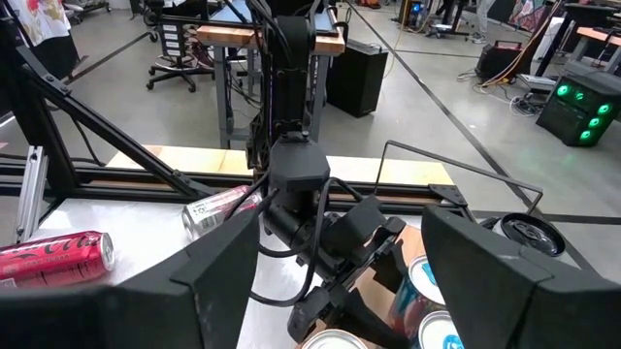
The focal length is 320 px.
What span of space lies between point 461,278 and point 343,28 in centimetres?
223.7

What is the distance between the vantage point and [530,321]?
0.208 feet

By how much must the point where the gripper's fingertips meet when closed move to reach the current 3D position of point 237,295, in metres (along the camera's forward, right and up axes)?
(-0.029, -0.029, -0.012)

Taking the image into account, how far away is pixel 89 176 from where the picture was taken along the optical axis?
0.588 meters

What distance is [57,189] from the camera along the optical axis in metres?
0.543

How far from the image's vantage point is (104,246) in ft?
1.381

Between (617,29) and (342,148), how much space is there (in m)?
2.720

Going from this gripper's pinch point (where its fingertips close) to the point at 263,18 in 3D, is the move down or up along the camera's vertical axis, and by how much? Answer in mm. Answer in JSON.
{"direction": "up", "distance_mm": 176}

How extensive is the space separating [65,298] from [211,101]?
3138mm

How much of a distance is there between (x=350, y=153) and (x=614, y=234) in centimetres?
167.6

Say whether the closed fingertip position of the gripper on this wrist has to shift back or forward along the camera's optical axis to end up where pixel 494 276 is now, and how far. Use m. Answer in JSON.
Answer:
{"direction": "back", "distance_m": 0.036}

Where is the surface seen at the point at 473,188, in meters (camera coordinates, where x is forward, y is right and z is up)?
(2.132, 1.118, -0.097)

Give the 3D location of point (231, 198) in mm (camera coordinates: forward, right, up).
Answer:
(507, -125, -38)

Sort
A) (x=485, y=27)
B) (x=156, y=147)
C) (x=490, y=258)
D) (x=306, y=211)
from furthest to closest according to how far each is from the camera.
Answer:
1. (x=485, y=27)
2. (x=156, y=147)
3. (x=306, y=211)
4. (x=490, y=258)

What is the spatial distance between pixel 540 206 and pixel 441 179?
1.818 metres

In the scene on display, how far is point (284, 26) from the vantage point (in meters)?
0.316

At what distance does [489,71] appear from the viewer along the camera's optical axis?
392.1 centimetres

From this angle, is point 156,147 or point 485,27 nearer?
point 156,147

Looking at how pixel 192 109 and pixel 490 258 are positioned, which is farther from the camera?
pixel 192 109

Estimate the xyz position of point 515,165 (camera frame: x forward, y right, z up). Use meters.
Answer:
(2.444, 1.621, 0.071)

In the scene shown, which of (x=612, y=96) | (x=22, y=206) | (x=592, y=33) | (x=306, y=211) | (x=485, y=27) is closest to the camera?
(x=306, y=211)

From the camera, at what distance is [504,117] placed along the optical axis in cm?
323.0

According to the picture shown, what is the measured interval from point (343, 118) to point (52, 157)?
2.550 metres

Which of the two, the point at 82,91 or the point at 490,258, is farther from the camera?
the point at 82,91

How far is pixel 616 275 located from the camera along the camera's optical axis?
5.166ft

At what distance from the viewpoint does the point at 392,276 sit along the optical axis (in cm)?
36.4

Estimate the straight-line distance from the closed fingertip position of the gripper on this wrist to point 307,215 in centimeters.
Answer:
24.5
